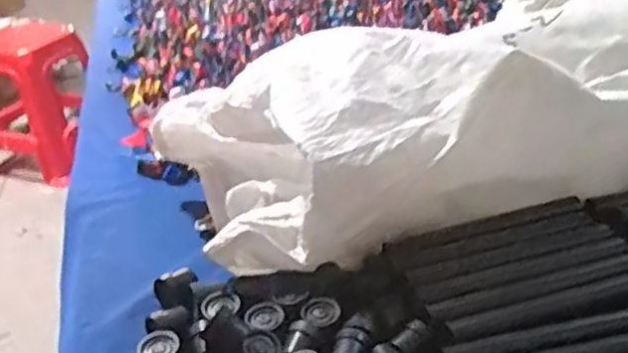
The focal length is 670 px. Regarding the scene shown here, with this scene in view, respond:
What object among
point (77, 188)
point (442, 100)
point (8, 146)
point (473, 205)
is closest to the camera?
point (442, 100)

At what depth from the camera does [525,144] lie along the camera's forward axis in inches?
27.83

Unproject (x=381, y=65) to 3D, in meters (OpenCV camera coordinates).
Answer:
(0.069, -0.113, 0.684)

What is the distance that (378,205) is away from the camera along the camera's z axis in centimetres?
65.2

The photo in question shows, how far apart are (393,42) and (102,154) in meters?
0.475

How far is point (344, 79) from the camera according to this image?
0.663m

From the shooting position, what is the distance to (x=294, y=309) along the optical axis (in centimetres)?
61.9

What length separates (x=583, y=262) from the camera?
636 millimetres

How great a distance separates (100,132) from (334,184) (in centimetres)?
57.0

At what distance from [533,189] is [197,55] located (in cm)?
73.0

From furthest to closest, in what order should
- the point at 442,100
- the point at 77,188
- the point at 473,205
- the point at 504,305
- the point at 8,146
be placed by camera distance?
the point at 8,146 → the point at 77,188 → the point at 473,205 → the point at 442,100 → the point at 504,305

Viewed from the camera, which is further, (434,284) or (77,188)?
(77,188)

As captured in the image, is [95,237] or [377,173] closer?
[377,173]

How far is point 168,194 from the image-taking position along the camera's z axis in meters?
0.861

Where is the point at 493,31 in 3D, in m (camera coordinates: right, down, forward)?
(0.206, -0.167, 0.773)

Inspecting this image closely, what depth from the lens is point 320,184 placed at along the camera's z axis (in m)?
0.596

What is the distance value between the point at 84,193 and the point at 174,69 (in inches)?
16.15

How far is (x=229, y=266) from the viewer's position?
2.120ft

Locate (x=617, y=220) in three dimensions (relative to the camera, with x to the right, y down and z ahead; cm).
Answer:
(31.6, 4.6, 68.8)

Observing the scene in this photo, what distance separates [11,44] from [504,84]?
2.433 meters

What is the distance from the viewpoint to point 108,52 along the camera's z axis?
1.381 meters

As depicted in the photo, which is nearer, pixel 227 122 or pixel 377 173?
pixel 377 173

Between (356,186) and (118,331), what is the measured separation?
0.271 m
